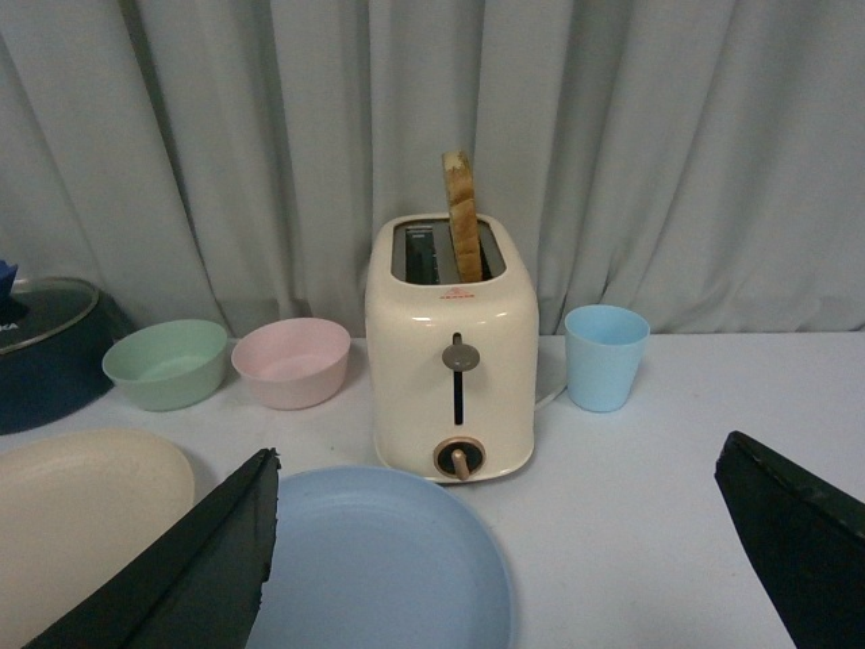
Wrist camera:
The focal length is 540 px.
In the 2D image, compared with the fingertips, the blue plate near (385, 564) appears lower.
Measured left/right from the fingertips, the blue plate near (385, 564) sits 41 millimeters left.
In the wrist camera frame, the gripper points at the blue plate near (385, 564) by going down.
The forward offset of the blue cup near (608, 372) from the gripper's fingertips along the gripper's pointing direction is 321 millimeters.
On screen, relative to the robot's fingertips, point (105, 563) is lower.
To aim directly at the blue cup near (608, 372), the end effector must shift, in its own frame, down.
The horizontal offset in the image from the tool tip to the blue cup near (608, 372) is 147 millimeters right.
